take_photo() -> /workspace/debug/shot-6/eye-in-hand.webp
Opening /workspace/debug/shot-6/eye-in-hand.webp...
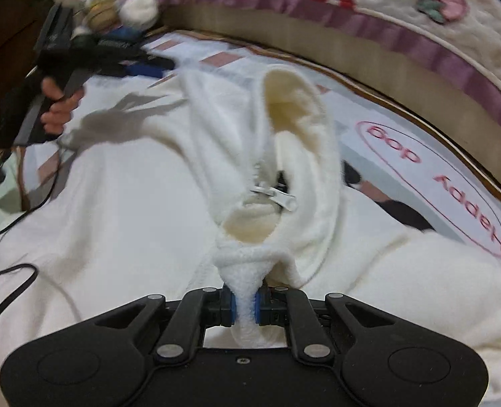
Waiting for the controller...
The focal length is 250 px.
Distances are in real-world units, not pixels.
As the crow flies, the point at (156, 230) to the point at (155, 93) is 28.8 centimetres.
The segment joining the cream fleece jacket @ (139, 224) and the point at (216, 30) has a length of 62.5 centimetres.
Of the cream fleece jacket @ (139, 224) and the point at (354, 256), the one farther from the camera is the cream fleece jacket @ (139, 224).
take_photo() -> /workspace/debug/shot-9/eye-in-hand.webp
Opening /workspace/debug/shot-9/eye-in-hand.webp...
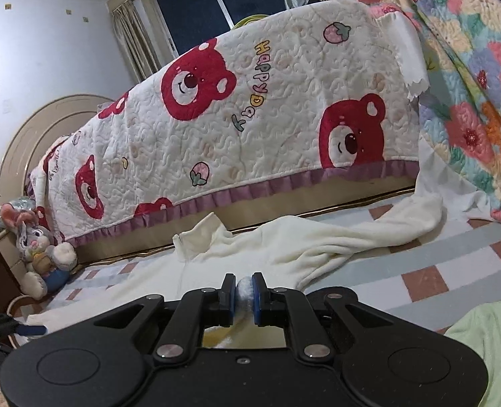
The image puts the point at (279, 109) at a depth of 61.7 centimetres.
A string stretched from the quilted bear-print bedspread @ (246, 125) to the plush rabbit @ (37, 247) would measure 101.8 centimetres.
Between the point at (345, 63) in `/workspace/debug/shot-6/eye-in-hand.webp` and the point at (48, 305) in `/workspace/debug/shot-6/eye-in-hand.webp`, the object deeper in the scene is the point at (345, 63) in `/workspace/debug/shot-6/eye-in-hand.webp`.
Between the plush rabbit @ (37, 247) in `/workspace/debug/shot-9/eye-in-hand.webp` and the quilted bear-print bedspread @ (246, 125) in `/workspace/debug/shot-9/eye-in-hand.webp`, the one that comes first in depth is the quilted bear-print bedspread.
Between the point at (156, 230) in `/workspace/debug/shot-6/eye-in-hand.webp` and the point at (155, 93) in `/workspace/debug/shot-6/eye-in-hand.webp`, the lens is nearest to the point at (156, 230) in `/workspace/debug/shot-6/eye-in-hand.webp`.
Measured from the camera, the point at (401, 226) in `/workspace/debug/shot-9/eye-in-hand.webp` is 42.7 centimetres away.
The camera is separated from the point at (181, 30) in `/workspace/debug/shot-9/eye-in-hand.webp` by 231.0 centimetres.
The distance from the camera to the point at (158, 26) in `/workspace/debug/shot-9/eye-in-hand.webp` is 226.8 centimetres.
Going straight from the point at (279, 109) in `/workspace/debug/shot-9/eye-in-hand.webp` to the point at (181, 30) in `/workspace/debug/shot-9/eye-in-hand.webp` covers 262.8 centimetres.
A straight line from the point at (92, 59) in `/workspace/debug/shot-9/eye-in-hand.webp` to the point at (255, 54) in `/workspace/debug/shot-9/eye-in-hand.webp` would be 233.0 centimetres long.
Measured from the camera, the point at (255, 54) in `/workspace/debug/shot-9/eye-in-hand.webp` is 58.1 centimetres away.
